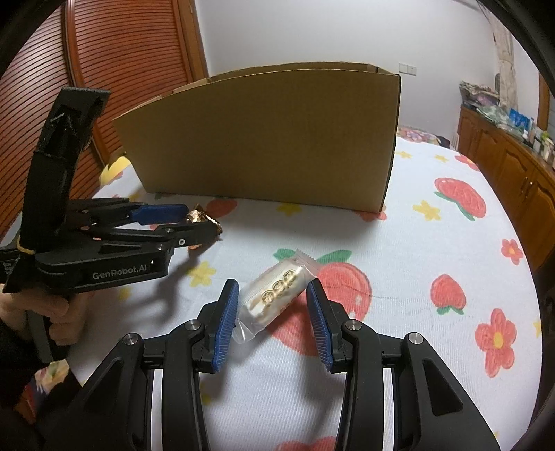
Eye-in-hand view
depth at pixel (295,183) = 18.3cm
pixel (106,172) observed depth = 52.1cm
farther from viewpoint pixel (112,195) vs the strawberry-print sheet seen at (417,243) = pixel (112,195)
the open-topped cardboard box seen at (271,139) to the strawberry-print sheet seen at (417,243) straight line = 14.7cm
